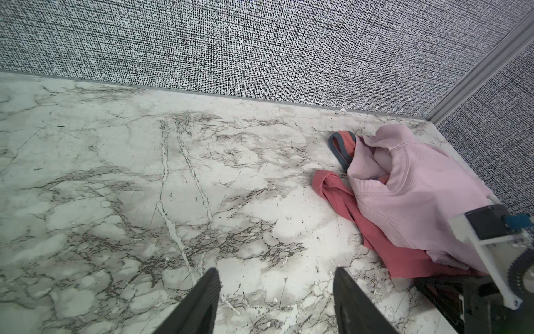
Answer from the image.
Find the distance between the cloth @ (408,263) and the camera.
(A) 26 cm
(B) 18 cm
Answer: A
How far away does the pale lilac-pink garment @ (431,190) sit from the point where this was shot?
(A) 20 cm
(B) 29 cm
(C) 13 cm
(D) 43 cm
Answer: B
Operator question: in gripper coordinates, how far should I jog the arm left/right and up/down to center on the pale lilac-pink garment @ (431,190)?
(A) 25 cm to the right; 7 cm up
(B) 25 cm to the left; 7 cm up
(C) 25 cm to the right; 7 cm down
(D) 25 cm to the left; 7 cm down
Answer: C
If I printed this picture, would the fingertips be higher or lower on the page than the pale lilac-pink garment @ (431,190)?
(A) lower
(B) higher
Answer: A
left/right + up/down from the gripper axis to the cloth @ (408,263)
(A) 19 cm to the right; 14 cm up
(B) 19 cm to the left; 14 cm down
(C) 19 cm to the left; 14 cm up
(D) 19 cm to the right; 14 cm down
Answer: D
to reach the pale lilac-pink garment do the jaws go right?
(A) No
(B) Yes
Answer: B
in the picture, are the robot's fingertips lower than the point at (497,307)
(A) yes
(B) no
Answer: B
